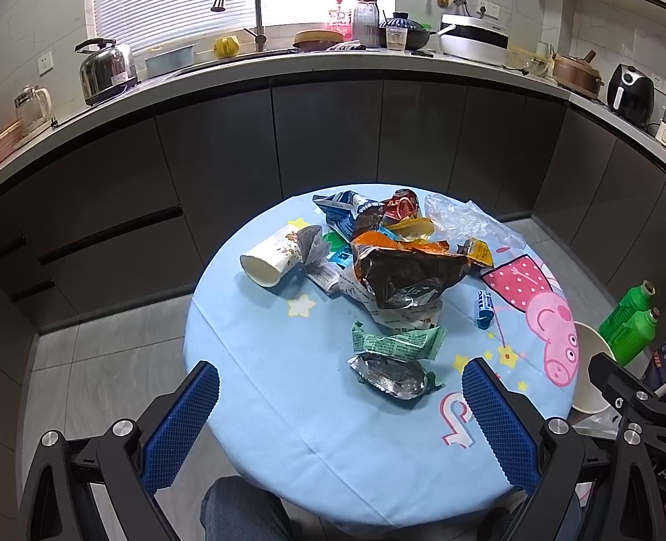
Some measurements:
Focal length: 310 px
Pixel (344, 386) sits 30.7 centimetres from the camera.
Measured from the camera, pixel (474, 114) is 94.7 centimetres away.
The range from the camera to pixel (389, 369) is 29.3 centimetres.
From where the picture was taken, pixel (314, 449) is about 25.7 centimetres away.
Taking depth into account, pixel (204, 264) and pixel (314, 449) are 95.7 centimetres apart.
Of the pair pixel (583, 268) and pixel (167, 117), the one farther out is pixel (583, 268).
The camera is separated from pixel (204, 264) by 107.1 centimetres.
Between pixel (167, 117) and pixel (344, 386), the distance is 81.3 centimetres.
